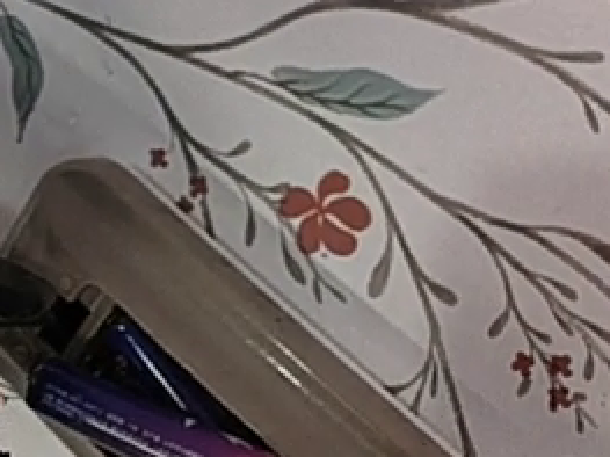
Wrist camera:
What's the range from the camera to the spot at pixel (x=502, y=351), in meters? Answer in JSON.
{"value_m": 0.130}
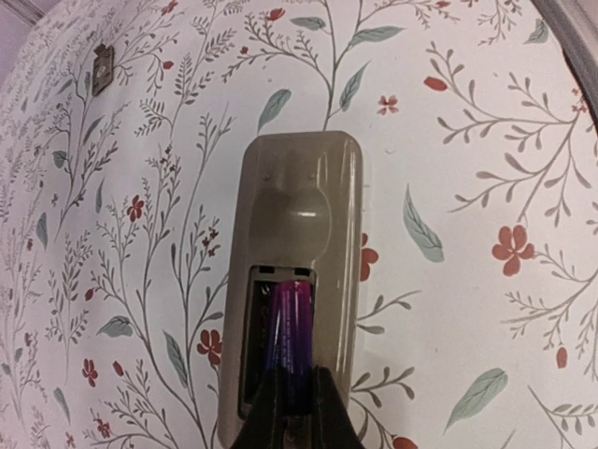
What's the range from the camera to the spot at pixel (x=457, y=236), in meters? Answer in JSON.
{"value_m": 0.111}
